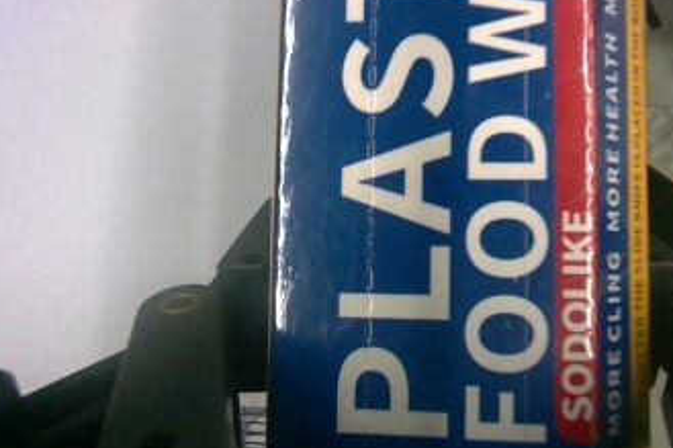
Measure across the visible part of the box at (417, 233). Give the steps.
Actual size ≈ 6.2 cm
Edge pixels: (275, 233), (647, 233)
Size in pixels = 647 - 275 = 372 px
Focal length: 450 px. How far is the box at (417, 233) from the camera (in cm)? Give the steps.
Depth = focal length × actual size / size in pixels = 450 × 6.2 / 372 = 7.5 cm
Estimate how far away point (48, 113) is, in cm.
25.1
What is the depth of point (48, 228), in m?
0.241
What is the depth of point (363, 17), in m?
0.077
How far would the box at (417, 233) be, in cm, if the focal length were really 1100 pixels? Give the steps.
Depth = focal length × actual size / size in pixels = 1100 × 6.2 / 372 = 18.3 cm
